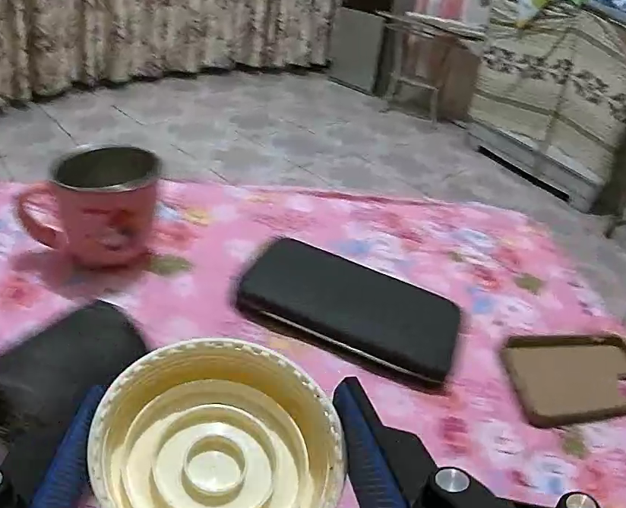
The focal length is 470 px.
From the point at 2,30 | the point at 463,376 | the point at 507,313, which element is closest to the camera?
the point at 463,376

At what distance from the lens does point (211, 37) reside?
2.397 metres

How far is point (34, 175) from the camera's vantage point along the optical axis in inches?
51.93

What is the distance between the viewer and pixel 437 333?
0.297 m

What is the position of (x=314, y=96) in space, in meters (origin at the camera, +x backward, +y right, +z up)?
(-2.451, 0.029, 0.846)

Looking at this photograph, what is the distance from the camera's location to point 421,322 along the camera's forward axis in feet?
0.995

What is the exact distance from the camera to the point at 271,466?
102mm

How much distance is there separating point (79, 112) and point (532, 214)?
1947mm

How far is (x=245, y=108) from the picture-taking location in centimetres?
210.1

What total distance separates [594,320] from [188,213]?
369mm

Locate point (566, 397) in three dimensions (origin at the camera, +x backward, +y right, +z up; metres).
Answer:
(-0.284, 0.182, -0.095)

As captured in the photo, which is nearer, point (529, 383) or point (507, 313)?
point (529, 383)

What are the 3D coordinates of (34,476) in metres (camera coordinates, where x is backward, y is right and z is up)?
(-0.065, -0.048, -0.040)

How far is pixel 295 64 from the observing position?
283.0cm

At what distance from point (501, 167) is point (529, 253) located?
1.857 metres

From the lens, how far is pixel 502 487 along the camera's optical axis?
0.223 metres

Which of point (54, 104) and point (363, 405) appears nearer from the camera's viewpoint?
point (363, 405)

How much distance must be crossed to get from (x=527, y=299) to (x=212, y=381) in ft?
1.087

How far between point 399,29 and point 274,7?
73.6cm

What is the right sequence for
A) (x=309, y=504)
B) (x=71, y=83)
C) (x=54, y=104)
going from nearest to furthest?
(x=309, y=504)
(x=54, y=104)
(x=71, y=83)

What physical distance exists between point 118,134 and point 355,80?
63.97 inches

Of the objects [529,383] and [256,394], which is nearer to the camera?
[256,394]

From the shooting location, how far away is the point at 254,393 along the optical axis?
0.371ft
